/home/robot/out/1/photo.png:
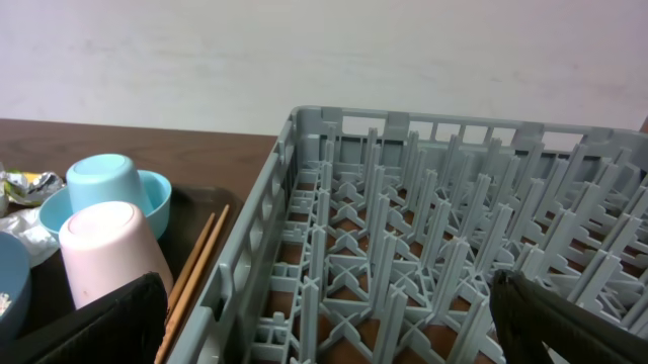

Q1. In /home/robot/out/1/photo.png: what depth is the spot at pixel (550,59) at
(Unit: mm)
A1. 510 millimeters

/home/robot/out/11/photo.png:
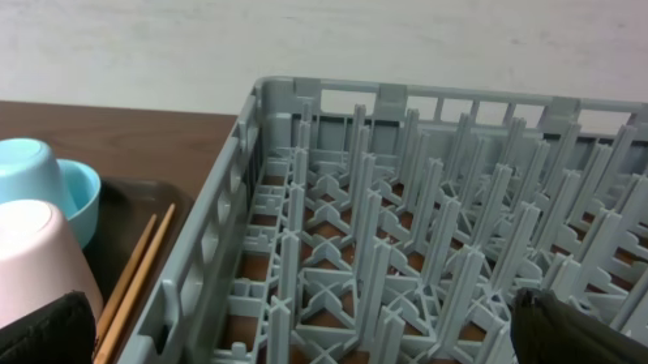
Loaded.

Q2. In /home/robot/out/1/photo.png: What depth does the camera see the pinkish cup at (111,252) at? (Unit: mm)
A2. 235 millimeters

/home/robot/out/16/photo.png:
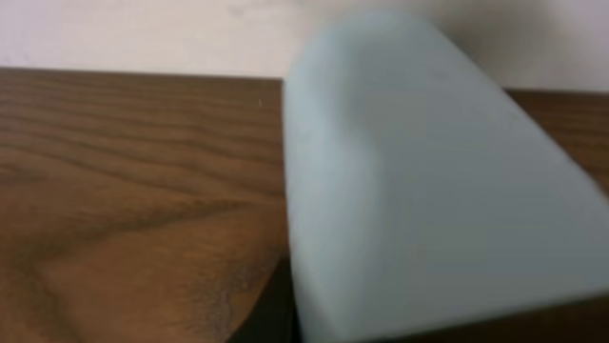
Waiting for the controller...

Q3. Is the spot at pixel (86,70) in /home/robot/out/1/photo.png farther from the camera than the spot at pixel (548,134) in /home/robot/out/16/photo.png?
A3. yes

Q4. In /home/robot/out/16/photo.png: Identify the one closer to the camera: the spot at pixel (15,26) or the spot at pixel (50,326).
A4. the spot at pixel (50,326)

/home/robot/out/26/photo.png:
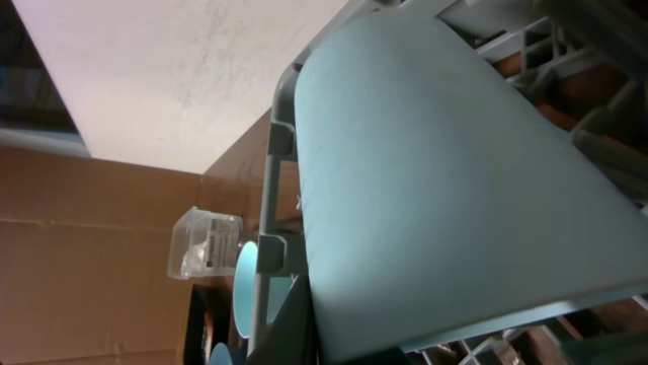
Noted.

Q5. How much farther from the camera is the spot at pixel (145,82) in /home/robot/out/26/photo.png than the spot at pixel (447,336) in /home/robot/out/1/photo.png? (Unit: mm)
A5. 292 millimeters

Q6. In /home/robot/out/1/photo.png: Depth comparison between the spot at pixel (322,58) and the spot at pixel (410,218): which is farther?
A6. the spot at pixel (322,58)

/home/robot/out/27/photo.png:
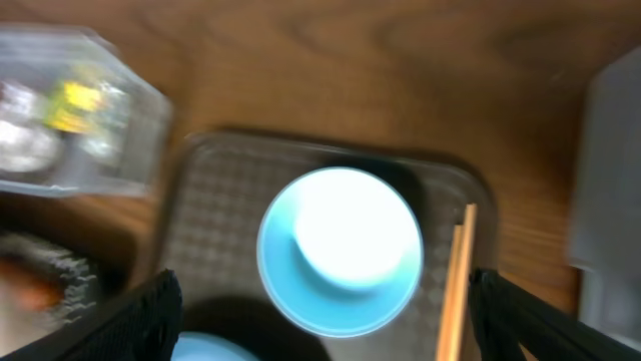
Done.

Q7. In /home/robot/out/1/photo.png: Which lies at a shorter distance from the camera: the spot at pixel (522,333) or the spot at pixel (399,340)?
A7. the spot at pixel (522,333)

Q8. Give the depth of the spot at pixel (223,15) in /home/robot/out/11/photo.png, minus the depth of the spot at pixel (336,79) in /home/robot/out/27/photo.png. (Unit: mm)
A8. 211 millimeters

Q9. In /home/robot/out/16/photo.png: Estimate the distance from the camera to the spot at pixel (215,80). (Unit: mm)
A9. 167 millimeters

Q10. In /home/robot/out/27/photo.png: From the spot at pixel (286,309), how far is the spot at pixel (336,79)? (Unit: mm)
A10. 213 millimeters

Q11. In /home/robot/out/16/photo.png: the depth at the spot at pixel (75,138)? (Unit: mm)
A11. 165 millimeters

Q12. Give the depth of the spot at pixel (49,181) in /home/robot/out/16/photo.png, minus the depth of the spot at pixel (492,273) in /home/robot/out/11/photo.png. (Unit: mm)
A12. -192 millimeters

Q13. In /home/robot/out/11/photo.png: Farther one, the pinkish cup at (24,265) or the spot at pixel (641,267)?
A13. the spot at pixel (641,267)

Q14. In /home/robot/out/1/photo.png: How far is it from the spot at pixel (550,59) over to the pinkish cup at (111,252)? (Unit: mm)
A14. 628 millimeters

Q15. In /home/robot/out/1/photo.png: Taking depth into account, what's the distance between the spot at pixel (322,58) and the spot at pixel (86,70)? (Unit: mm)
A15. 415 millimeters

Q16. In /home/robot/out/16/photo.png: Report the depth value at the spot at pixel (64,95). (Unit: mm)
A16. 179 millimeters

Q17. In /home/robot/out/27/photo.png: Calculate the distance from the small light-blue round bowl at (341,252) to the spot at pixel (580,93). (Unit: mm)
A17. 243 millimeters

